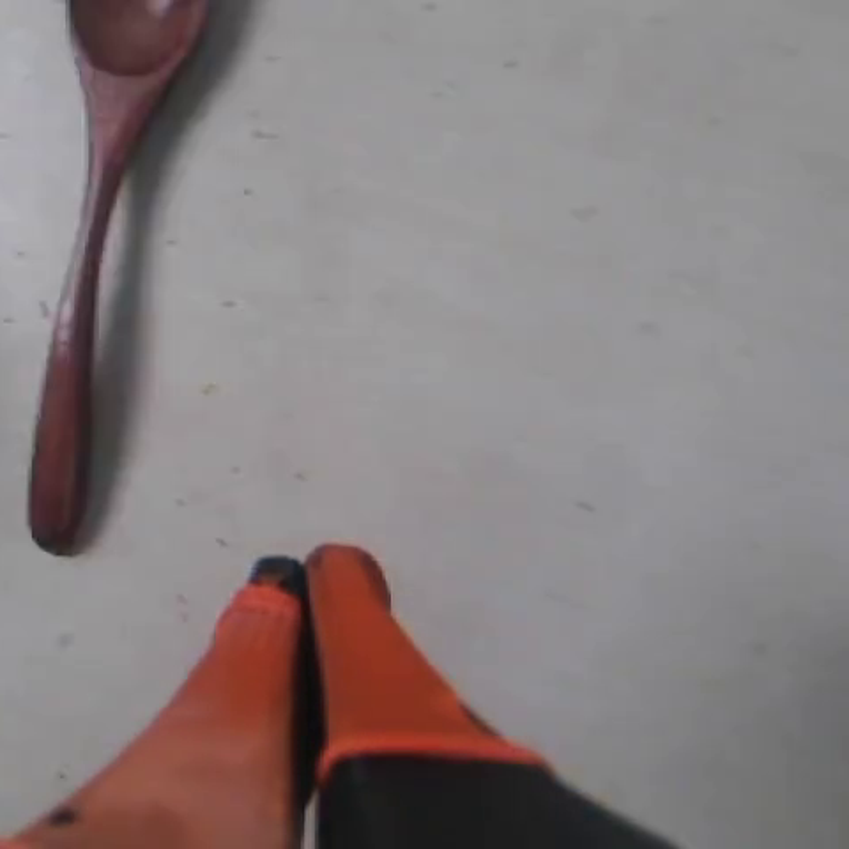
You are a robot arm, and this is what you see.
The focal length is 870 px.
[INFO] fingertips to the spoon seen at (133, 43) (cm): 17.5
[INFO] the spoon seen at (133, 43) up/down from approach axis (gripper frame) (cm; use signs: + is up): 7.8
